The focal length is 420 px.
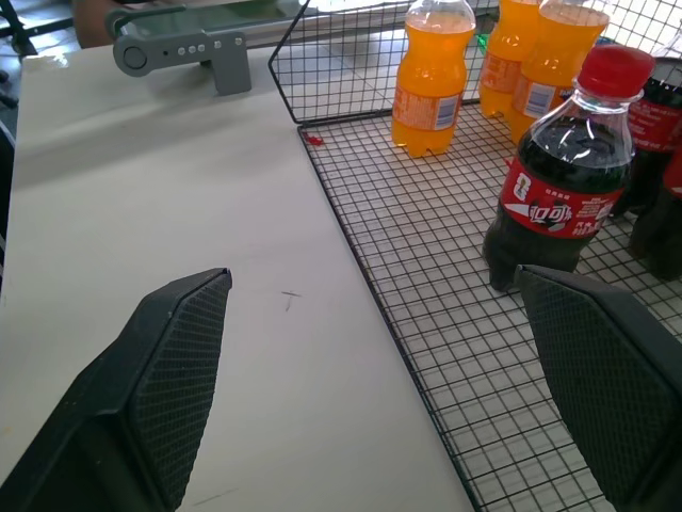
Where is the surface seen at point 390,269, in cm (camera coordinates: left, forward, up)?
(-4.0, 31.2, -1.1)

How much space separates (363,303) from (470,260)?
93mm

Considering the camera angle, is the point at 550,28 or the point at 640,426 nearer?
the point at 640,426

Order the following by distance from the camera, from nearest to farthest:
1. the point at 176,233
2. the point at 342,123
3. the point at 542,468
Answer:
the point at 542,468 < the point at 176,233 < the point at 342,123

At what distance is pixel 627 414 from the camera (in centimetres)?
6.5

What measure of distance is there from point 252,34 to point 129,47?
13.1cm

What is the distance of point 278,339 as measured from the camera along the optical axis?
26.8cm

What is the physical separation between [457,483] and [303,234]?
7.95 inches

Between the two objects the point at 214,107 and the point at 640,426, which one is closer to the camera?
the point at 640,426

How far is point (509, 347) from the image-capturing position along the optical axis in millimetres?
267

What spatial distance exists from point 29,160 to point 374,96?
1.223ft

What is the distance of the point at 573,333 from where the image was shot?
0.258 feet

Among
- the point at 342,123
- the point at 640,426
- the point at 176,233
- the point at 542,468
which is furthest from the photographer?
the point at 342,123

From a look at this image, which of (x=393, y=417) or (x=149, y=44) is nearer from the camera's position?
(x=393, y=417)

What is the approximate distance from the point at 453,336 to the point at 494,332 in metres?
0.03

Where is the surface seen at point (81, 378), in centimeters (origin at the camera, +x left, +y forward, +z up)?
(3.8, 6.2, -1.8)

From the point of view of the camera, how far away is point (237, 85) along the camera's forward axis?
49.9 centimetres

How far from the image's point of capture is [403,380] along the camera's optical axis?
0.25m

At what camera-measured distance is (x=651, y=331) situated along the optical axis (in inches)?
2.60

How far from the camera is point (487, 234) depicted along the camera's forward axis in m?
0.29

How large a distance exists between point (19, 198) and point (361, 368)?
1.101 feet

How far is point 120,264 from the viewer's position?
0.31 meters

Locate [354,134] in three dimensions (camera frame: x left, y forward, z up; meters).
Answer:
(-0.019, 0.444, 0.125)
